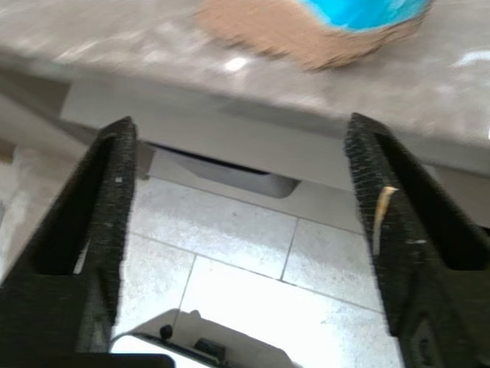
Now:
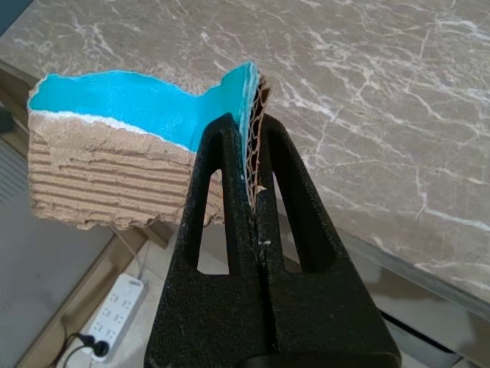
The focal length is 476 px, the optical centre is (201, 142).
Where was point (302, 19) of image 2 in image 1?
out of view
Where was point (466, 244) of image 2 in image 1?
[107, 18]
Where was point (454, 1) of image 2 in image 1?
out of view
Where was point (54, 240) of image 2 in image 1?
out of view
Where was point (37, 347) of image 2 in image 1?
out of view
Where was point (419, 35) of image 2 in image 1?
out of view
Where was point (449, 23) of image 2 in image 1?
out of view
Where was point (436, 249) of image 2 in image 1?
[78, 33]
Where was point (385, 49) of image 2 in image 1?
out of view
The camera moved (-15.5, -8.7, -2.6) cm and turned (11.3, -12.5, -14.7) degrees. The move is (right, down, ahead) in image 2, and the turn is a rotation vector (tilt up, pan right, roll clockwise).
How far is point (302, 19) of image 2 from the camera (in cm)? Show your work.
Match in image 1: out of view, so can't triangulate
Depth ≈ 46.6 cm
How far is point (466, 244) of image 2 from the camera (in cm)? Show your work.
Match in image 1: (107, 18)
Lens distortion: small
Corrected for the turn = (107, 18) rotated by (-11.3, 12.5, 14.7) degrees = (234, 109)
Parallax in x = 234 − 466 = -232 px
Pixels from centre = 234 − 201 = 33 px
Depth = (focal length × move right − pixels from centre × move ahead) / parallax = (476 × (-15.5) − 33 × (-2.6)) / (-232) = (-7378 − (-85.8)) / (-232) = -7292.2 / (-232) = 31.4 cm
